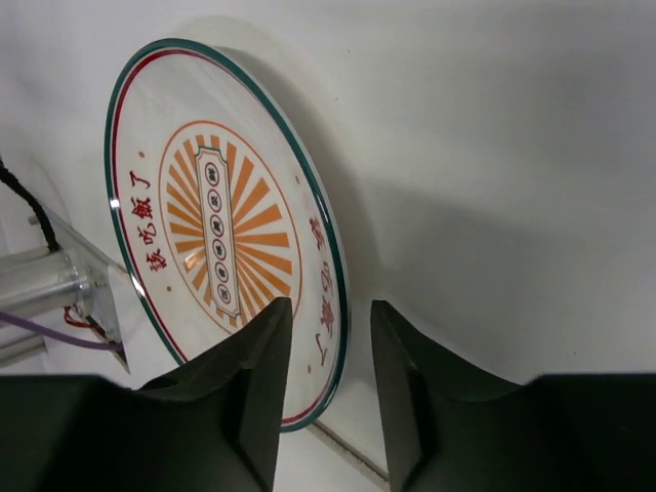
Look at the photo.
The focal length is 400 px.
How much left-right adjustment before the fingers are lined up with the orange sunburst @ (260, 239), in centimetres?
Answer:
3.3 to the left
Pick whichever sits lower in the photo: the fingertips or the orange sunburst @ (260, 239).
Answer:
the fingertips
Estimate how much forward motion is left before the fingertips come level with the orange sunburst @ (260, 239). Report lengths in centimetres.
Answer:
5.4
